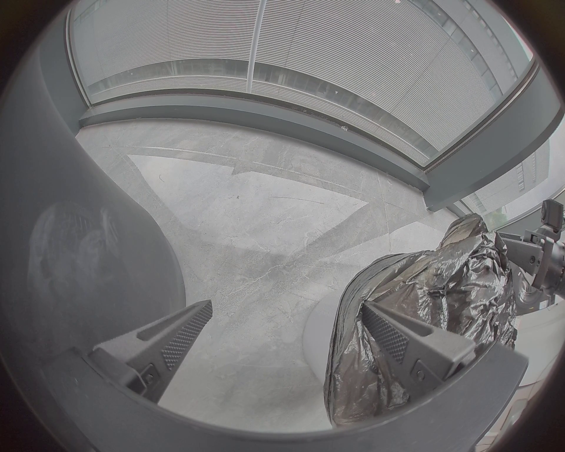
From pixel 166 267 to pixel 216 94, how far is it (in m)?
0.448

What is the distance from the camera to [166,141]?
0.931 ft

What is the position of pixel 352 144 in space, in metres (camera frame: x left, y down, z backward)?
(-0.191, -0.228, -0.365)

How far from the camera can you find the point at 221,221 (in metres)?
0.259

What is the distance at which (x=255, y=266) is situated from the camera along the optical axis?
0.248 m

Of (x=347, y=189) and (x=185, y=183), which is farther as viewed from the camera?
(x=347, y=189)

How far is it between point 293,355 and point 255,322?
91mm

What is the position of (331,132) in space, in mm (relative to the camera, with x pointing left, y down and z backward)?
(-129, -251, -354)

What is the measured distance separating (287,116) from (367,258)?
394 millimetres

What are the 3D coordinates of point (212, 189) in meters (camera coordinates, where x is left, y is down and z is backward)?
(0.136, -0.073, -0.274)

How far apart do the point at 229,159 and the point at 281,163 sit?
116 mm

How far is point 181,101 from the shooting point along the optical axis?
286 mm

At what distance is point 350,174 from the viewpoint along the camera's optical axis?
1.244 feet

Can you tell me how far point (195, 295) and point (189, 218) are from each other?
0.431 ft

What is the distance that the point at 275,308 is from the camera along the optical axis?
233 mm

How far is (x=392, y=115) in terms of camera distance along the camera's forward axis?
32.6 centimetres

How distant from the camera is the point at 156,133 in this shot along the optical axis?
0.930 ft

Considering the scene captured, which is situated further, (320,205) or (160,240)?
(320,205)

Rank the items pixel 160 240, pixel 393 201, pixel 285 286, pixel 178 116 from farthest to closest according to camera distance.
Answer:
pixel 393 201, pixel 178 116, pixel 285 286, pixel 160 240

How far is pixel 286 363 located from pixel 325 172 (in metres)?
0.408

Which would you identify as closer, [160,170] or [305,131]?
[160,170]

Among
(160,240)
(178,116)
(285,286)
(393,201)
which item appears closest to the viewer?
(160,240)

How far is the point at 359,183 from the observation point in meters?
0.376
